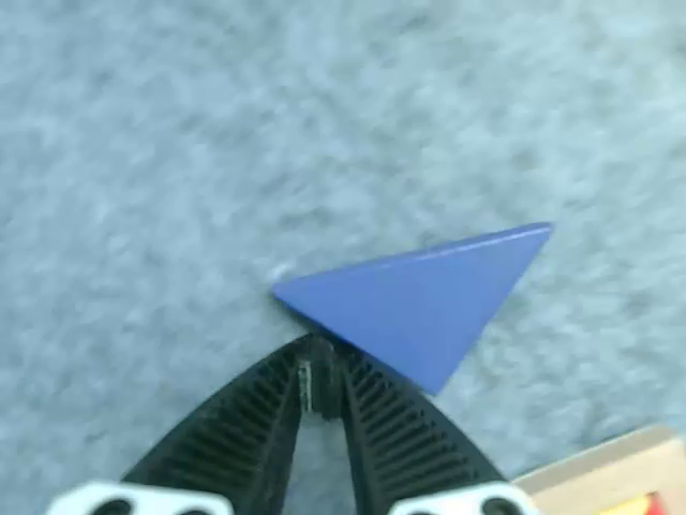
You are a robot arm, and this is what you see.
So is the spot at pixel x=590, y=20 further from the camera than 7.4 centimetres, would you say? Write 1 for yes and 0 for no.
1
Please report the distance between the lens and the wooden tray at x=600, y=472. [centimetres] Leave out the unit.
11.4
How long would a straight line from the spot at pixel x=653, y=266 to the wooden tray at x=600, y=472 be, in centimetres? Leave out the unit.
5.0
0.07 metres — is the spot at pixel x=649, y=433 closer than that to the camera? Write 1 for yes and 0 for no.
0
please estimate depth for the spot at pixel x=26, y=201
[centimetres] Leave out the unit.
12.1
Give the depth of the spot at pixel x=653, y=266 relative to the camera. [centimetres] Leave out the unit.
11.6
